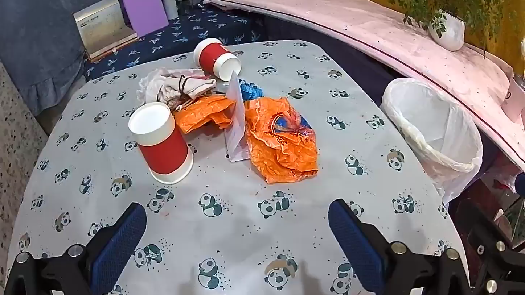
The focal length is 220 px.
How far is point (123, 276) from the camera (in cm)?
18.8
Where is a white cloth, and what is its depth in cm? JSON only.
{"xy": [165, 85], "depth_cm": 31.8}
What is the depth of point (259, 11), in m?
0.73
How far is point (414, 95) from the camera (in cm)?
38.8
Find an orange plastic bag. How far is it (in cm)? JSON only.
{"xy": [280, 137], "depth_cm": 25.6}
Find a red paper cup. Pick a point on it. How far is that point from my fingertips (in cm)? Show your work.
Where the fingertips would meet: at (235, 194), depth ≈ 13.1 cm
Red paper cup: at (167, 154), depth ≈ 24.6 cm
Forward = object depth - fingertip depth = 24.6 - 13.1 = 11.5 cm
Right of the fingertips ≈ -7.8 cm
Down from the fingertips ≈ -1.5 cm
Distance = √(forward² + right² + down²) = √(11.5² + (-7.8)² + (-1.5)²) = 14.0 cm
